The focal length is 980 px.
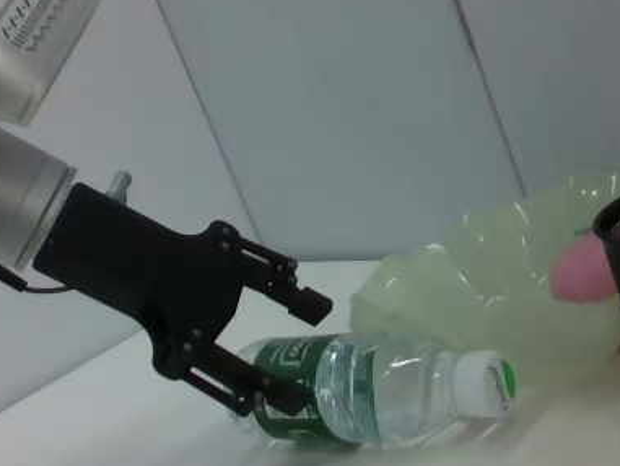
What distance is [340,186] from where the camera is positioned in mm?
879

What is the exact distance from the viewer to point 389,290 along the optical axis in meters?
0.63

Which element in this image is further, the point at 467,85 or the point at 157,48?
the point at 157,48

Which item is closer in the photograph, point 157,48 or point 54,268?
point 54,268

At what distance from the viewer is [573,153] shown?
0.66m

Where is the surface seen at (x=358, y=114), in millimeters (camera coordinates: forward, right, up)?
(811, 40, 97)

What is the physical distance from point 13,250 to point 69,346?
20.20 inches

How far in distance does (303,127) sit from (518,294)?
310mm

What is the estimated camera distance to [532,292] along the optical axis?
0.63 meters

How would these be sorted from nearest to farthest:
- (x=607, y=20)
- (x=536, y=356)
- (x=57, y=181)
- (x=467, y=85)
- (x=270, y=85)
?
1. (x=57, y=181)
2. (x=536, y=356)
3. (x=607, y=20)
4. (x=467, y=85)
5. (x=270, y=85)

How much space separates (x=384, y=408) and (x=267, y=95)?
47.8 centimetres

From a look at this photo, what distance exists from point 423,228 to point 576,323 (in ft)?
1.10

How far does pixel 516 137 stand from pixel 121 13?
0.45 metres

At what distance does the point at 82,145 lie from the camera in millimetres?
935

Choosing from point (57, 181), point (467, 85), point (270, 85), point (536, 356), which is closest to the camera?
point (57, 181)

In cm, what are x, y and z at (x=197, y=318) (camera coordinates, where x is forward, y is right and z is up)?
(46.2, -5.3, -4.0)

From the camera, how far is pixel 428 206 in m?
0.80

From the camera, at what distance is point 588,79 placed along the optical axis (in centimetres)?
61.9

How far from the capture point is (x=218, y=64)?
942 millimetres

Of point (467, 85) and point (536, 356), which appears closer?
point (536, 356)

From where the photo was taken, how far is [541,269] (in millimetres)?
643

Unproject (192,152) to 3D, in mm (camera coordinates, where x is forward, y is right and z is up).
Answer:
(1002, -119, 82)

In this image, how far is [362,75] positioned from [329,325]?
19.9 centimetres
